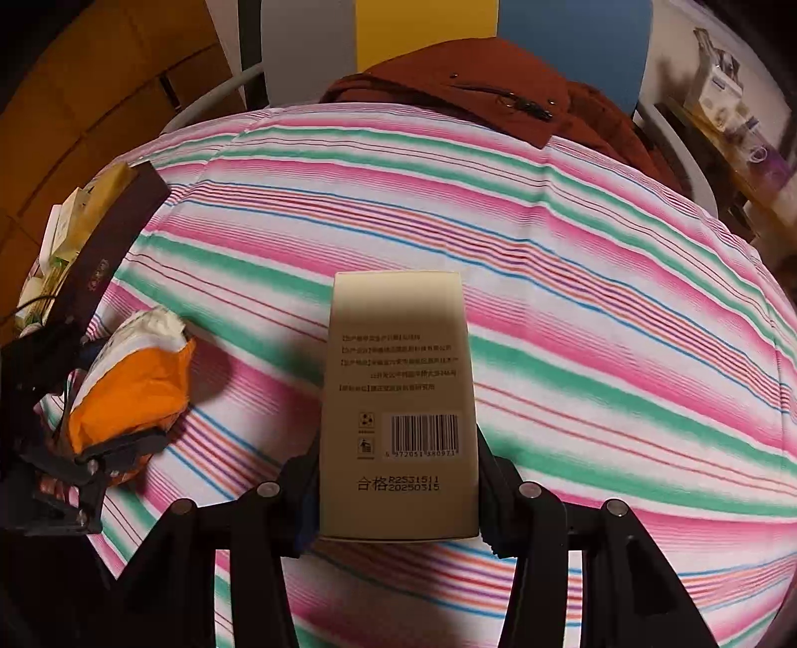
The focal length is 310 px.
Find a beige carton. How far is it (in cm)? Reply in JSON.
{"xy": [399, 462], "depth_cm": 8.9}
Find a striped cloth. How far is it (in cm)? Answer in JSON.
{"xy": [635, 340], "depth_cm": 14.7}
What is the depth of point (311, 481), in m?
0.083
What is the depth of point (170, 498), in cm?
12.7
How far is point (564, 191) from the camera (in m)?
0.196
